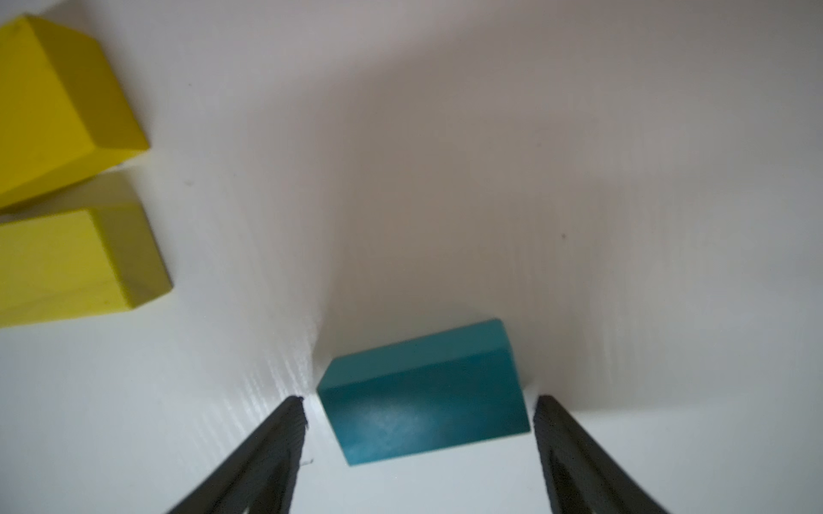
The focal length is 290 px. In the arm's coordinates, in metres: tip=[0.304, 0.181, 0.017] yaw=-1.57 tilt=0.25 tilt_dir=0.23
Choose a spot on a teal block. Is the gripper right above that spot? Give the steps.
Teal block: pixel (423, 392)
Going straight down, the gripper lands at: (415, 418)
Error right in the image ≈ 0.002 m
Error up in the image ≈ 0.015 m
Image right, in the arm's axes = (cos(yaw), sin(yaw)) = (cos(-1.57), sin(-1.57)) = (0.001, -1.000)
Image up, in the arm's axes = (-sin(yaw), cos(yaw)) = (1.000, 0.001)
Move = error right · image right + error up · image up = 0.002 · (0.001, -1.000) + 0.015 · (1.000, 0.001) = (0.015, -0.002) m
Goal = tip + move = (0.304, 0.181) + (0.015, -0.002) = (0.319, 0.179) m
Distance to move = √(0.015² + (-0.002)²) = 0.015 m
Lined up (within 0.02 m)? 0.015 < 0.02, so yes
